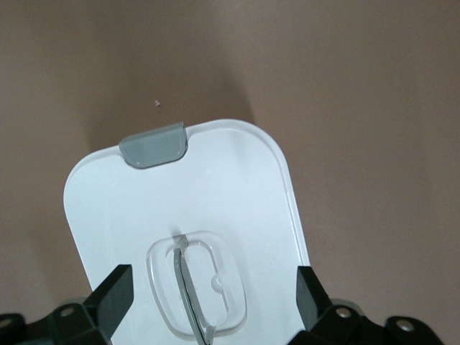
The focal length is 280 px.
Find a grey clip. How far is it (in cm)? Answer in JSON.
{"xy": [162, 145], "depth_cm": 25.5}
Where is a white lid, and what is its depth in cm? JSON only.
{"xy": [227, 192], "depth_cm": 26.5}
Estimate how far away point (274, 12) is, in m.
0.375
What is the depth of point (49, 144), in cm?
42.8
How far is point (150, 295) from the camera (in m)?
0.296
